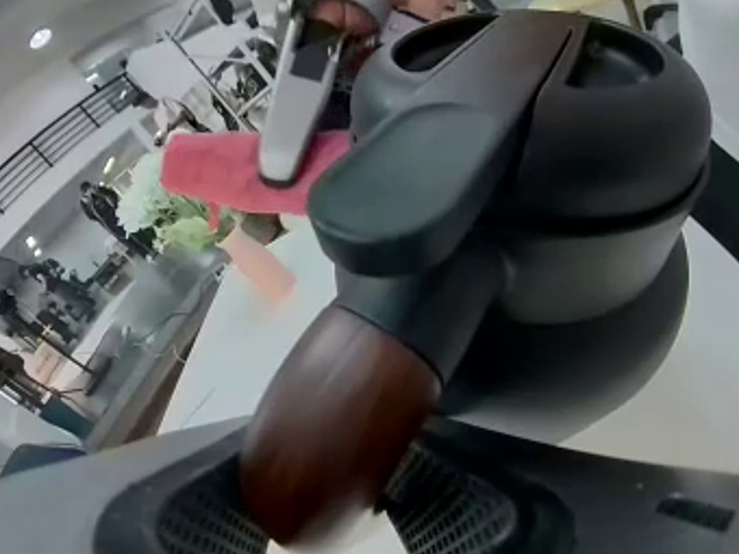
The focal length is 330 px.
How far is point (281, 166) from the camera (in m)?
0.18
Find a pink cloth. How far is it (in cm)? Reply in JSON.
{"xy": [214, 170], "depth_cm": 18.8}
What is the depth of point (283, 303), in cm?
50.8
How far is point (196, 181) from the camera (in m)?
0.19
